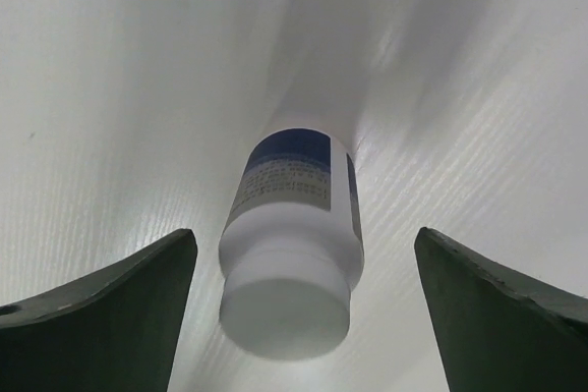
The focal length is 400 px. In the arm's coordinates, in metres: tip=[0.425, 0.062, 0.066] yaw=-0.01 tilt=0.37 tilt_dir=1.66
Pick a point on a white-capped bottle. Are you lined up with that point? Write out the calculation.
White-capped bottle: at (293, 239)
Where the gripper would land: (304, 236)
Error right in the image ≈ -0.002 m
Error up in the image ≈ 0.019 m
Image right, in the arm's axes = (cos(yaw), sin(yaw)) = (cos(-0.01), sin(-0.01)) = (1.000, -0.010)
Image up, in the arm's axes = (-sin(yaw), cos(yaw)) = (0.010, 1.000)
Move = error right × image right + error up × image up = -0.002 × (1.000, -0.010) + 0.019 × (0.010, 1.000) = (-0.002, 0.019) m
Goal = tip + move = (0.425, 0.062) + (-0.002, 0.019) = (0.423, 0.081) m
Length of the move = √((-0.002)² + 0.019²) = 0.019 m
Lined up (within 0.02 m)? 0.019 < 0.02, so yes
